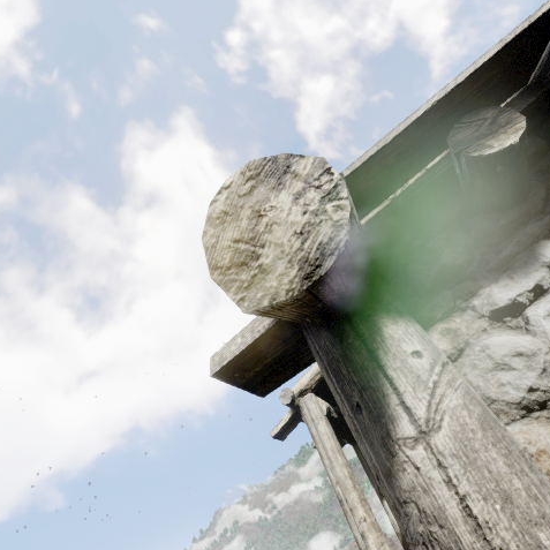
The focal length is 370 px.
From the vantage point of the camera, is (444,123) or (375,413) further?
(444,123)

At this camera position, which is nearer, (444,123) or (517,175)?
(517,175)

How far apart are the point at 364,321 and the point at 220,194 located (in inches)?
31.5

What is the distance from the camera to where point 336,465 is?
6336mm

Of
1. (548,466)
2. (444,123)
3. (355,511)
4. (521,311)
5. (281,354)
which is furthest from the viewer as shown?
(355,511)

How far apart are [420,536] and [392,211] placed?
134 cm

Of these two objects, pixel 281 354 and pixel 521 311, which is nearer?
pixel 521 311

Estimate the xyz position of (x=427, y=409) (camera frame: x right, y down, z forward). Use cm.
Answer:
(53, 47, 125)

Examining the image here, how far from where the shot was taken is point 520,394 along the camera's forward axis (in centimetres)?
125

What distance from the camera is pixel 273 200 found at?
1.29m

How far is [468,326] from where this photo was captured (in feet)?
4.83

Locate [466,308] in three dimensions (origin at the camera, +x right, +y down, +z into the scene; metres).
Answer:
(0.82, 0.14, 1.52)

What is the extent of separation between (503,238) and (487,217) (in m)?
0.15

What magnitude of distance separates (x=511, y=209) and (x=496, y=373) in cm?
80

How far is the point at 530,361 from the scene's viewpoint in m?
1.28

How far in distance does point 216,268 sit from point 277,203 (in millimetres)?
311

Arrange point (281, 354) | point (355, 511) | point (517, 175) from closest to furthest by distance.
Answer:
point (517, 175), point (281, 354), point (355, 511)

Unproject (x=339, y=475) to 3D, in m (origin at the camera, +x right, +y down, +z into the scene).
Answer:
(1.11, 3.36, 6.22)

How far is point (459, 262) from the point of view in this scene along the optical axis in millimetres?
1649

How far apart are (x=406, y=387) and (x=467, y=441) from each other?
0.25 m

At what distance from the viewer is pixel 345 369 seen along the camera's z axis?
153cm

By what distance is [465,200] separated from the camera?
1741 millimetres

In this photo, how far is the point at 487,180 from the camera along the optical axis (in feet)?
5.05
